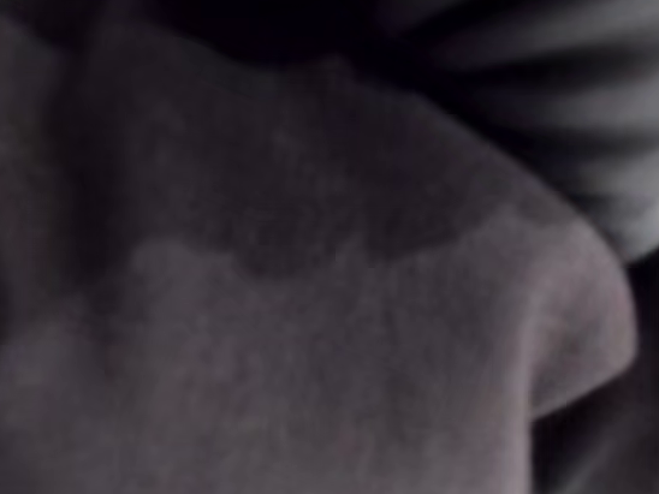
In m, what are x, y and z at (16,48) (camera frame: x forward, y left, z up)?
(0.064, 0.053, 0.033)

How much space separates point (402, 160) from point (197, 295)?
0.126 feet

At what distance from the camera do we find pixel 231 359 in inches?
2.12

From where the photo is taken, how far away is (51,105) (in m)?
0.063

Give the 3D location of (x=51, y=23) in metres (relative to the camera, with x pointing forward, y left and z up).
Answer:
(0.067, 0.049, 0.039)

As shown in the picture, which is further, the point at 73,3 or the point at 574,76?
the point at 73,3

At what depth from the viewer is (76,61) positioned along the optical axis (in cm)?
6.5

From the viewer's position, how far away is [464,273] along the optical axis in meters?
0.056

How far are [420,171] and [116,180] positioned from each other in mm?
49

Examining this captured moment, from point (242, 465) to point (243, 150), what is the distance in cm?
4.8

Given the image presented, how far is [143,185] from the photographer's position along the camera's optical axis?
0.060m

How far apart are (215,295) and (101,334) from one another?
0.070 feet

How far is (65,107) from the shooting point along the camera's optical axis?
63mm

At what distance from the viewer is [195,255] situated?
58 millimetres

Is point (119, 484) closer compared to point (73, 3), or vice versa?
point (119, 484)

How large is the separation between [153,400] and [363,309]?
34mm

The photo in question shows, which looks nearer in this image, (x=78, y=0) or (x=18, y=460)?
(x=18, y=460)

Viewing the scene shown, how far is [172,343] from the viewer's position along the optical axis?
0.181ft

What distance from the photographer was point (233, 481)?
0.051 m

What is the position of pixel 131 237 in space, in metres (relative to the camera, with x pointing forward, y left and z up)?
(0.059, 0.031, 0.001)

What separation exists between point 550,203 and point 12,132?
0.087 meters
